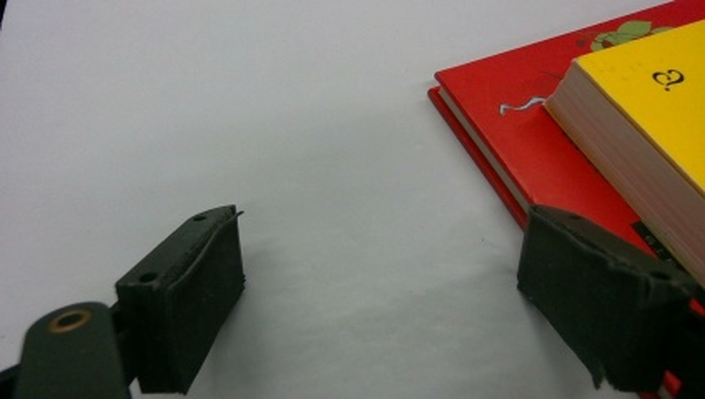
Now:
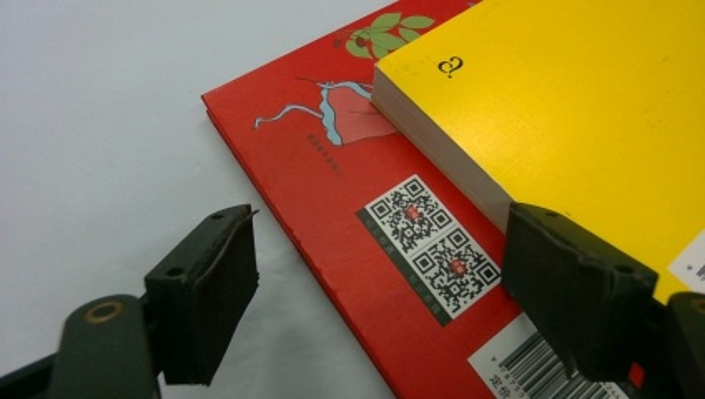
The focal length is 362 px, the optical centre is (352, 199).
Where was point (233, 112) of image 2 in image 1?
[473, 94]
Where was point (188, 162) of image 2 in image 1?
[409, 138]
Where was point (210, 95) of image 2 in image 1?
[445, 74]
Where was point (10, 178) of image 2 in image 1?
[232, 122]
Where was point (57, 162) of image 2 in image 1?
[275, 114]
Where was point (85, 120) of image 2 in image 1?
[302, 80]
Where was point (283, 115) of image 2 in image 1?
[529, 106]
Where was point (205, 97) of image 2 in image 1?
[439, 75]
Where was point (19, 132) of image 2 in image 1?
[240, 81]
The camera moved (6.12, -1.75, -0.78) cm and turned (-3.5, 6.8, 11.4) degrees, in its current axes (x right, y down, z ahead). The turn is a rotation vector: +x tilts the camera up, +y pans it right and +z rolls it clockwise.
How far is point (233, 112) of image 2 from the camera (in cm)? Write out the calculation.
Same point in image 1: (473, 94)
Lens distortion: small
Without the rotation = (473, 94) rotated by (3.5, -6.8, -11.4) degrees = (404, 55)
Parallax in x = 404 - 233 = 171 px
Pixels from centre = 404 - 352 = 52 px
Depth = (focal length * move right - pixels from centre * move ahead) / parallax = (362 * 6.12 - 52 * (-0.78)) / 171 = (2215.44 - (-40.56)) / 171 = 2256 / 171 = 13.2 cm
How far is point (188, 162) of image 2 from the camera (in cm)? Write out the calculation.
Same point in image 1: (409, 138)
Lens distortion: small
Without the rotation = (409, 138) rotated by (3.5, -6.8, -11.4) degrees = (351, 110)
Parallax in x = 351 - 188 = 163 px
Pixels from centre = 351 - 352 = -1 px
Depth = (focal length * move right - pixels from centre * move ahead) / parallax = (362 * 6.12 - (-1) * (-0.78)) / 163 = (2215.44 - 0.78) / 163 = 2214.66 / 163 = 13.6 cm
